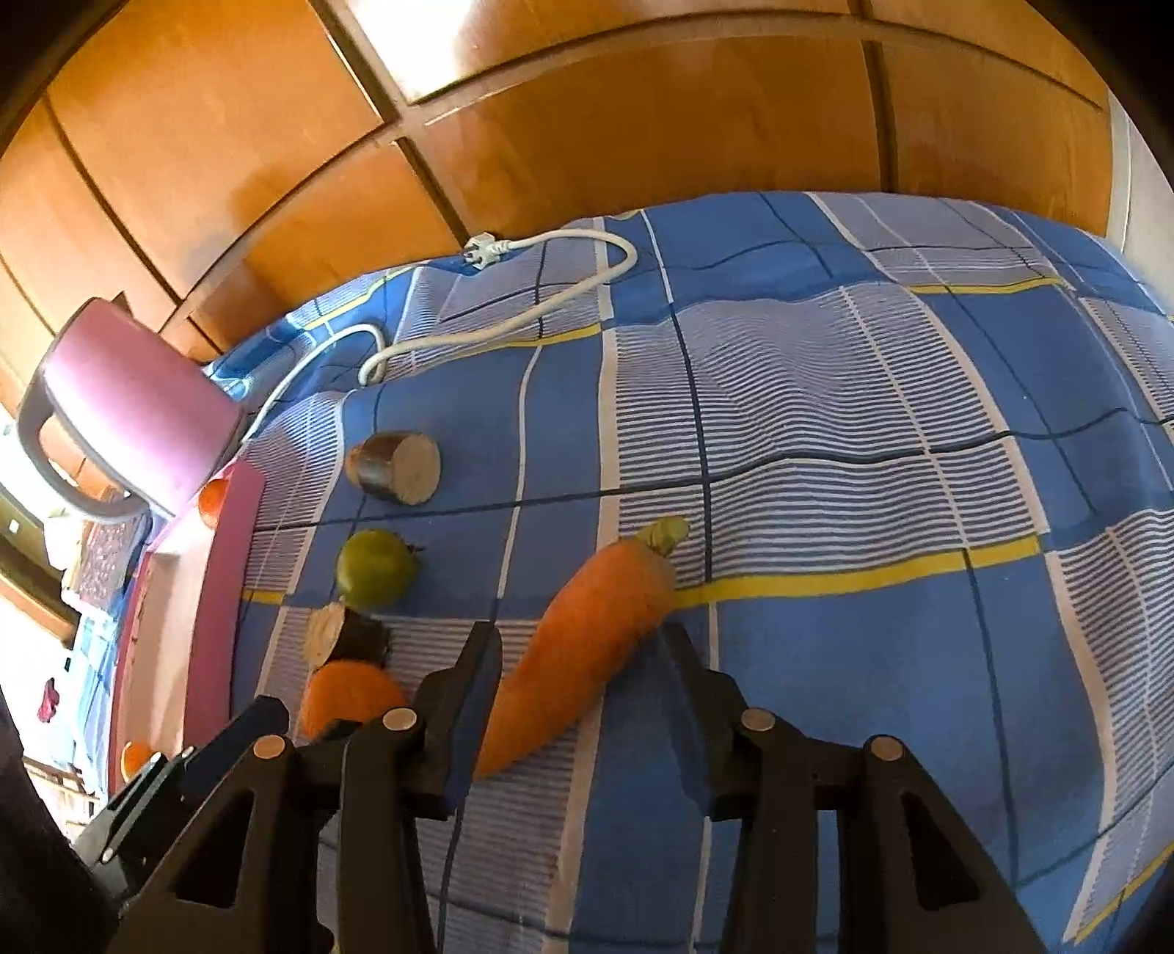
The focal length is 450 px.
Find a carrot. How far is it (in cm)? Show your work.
Position in the image: (617, 597)
Opposite edges: (542, 616), (613, 675)
Apparent span = sqrt((613 - 542)**2 + (675 - 616)**2) = 92 px
Actual span ~ 2.7 cm
Depth = focal length * actual span / apparent span = 450 * 2.7 / 92 = 13.2 cm
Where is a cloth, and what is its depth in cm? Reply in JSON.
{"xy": [902, 415], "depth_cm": 14.2}
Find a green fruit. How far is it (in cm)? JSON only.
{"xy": [376, 568], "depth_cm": 16.2}
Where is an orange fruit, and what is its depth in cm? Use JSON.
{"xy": [210, 501], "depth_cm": 23.7}
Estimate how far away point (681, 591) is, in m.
0.140
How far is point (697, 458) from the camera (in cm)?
16.5
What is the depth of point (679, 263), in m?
0.237
